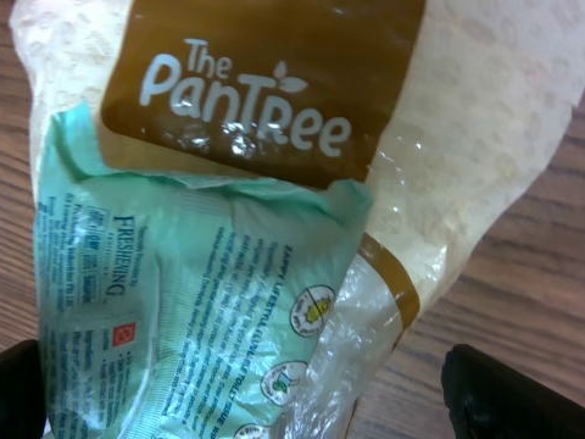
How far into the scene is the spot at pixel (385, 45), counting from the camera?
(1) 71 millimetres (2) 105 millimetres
(2) 105 millimetres
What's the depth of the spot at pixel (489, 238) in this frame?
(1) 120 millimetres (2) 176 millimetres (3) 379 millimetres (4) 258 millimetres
(1) 120 millimetres
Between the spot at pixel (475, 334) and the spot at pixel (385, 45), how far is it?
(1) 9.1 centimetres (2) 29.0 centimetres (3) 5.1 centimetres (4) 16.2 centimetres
(1) 9.1 centimetres
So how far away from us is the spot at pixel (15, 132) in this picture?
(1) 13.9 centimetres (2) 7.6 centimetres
(1) 13.9 centimetres
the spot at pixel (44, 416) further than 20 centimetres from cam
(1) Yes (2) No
(2) No
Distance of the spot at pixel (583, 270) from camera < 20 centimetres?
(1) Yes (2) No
(1) Yes
